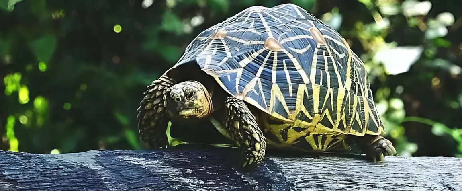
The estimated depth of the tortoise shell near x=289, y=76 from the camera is 62.3 cm.
